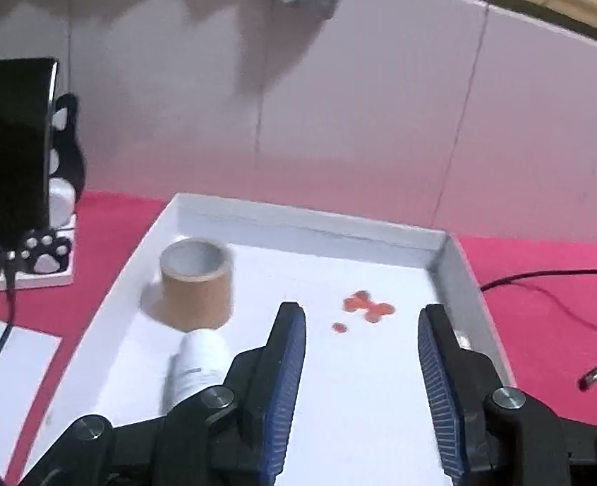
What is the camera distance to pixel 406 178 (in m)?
0.433

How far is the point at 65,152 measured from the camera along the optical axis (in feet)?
1.135

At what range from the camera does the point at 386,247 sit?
0.389 m

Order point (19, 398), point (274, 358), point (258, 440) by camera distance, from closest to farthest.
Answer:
point (258, 440), point (274, 358), point (19, 398)

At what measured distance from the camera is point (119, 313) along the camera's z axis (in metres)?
0.276

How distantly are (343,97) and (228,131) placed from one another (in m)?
0.113

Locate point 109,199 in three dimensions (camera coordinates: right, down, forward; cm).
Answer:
(-20.0, -4.2, 42.5)

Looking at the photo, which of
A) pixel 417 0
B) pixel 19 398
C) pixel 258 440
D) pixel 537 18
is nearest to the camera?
pixel 258 440

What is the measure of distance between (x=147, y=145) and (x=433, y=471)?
37.1 centimetres

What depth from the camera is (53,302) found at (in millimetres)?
299

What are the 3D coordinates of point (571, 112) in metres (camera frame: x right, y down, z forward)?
(0.295, -0.141, 0.392)

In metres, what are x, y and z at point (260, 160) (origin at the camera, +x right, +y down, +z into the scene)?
(-0.038, -0.079, 0.420)

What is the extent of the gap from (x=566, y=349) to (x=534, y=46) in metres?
0.294

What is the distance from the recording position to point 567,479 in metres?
0.052

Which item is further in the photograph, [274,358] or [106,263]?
[106,263]

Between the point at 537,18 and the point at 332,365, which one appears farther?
the point at 537,18

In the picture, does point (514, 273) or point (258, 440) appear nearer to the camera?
point (258, 440)

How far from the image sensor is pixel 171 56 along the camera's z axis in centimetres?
36.1

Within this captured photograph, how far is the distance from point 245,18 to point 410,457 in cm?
36.1

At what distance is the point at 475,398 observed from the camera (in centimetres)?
7.9

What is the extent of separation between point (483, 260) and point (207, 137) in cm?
30.7

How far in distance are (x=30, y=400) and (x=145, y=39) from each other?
309 mm

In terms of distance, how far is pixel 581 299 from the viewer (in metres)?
0.381
